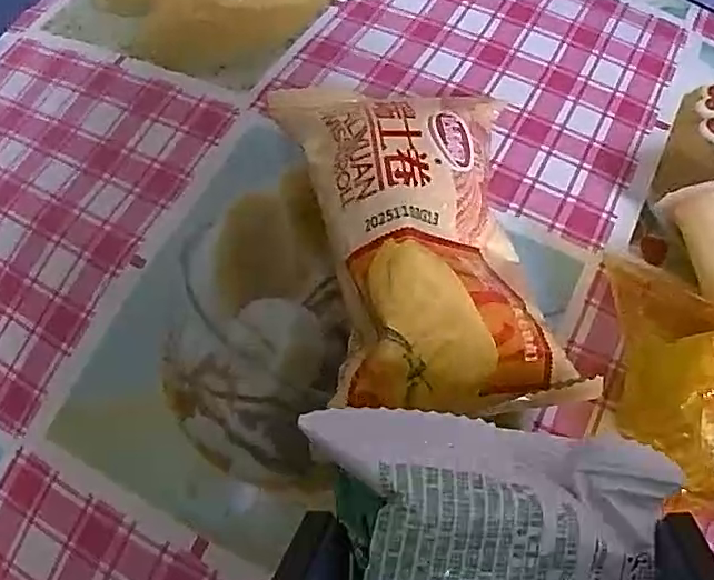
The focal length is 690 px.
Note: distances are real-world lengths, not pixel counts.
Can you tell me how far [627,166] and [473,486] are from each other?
140 millimetres

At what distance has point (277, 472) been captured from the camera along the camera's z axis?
0.16m

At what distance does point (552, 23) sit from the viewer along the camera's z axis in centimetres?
23.4

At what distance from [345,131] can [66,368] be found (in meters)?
0.10

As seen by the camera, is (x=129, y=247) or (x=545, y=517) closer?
(x=545, y=517)

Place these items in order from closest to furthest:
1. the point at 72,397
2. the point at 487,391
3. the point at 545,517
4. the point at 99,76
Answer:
1. the point at 545,517
2. the point at 487,391
3. the point at 72,397
4. the point at 99,76

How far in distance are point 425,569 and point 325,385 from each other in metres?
0.08

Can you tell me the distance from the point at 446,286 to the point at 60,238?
0.13 m

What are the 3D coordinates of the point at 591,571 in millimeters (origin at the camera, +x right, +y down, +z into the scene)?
(37, 45, 98)

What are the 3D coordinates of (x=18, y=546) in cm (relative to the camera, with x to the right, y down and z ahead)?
(-9.4, 6.4, 15.7)

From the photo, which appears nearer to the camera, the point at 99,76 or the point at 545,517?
the point at 545,517

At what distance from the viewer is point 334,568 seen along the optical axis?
0.10 m

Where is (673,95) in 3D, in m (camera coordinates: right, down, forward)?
(0.109, -0.072, 0.217)

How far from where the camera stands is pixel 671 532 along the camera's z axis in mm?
95

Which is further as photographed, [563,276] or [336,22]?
[336,22]

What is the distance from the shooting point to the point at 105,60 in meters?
0.24

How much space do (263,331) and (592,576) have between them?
0.11 m

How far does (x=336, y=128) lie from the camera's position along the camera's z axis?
16.6 cm

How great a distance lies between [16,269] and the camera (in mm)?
196

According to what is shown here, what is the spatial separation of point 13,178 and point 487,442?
0.614 ft

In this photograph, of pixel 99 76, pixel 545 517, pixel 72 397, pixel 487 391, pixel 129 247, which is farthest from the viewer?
pixel 99 76

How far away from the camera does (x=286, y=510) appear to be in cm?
15.9

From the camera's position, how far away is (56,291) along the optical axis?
19.1cm
